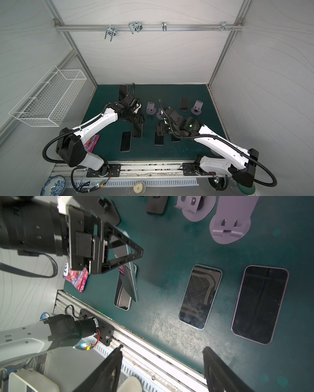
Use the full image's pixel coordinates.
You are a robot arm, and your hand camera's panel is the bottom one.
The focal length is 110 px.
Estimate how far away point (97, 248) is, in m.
0.14
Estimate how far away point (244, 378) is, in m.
0.24
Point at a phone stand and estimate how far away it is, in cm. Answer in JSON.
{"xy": [229, 228], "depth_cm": 22.6}
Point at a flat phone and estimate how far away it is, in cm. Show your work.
Position in the image: (200, 296)
Edge pixels: (189, 325), (208, 267)
Span in pixels = √((208 - 189)² + (325 - 267)²) = 61 px
Real span ≈ 14.7 cm
Distance from the camera = focal length × real span / span in pixels = 110 × 14.7 / 61 = 26.5 cm
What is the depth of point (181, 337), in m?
0.30
